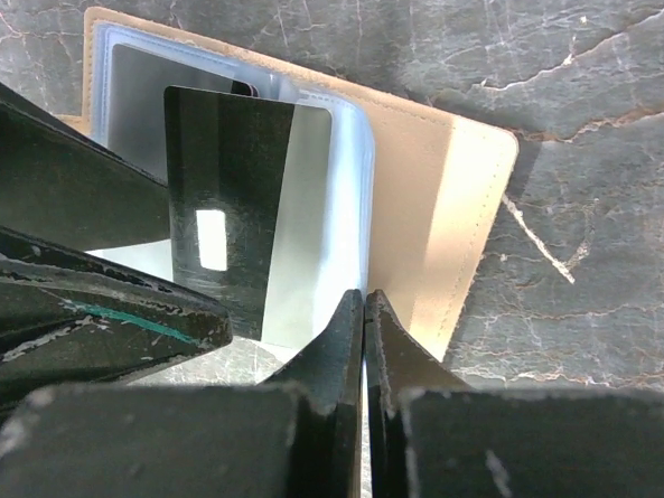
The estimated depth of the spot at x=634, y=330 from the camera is 0.13 m.
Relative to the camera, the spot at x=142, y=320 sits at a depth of 0.12 m.
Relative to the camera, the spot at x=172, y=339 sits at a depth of 0.12 m.
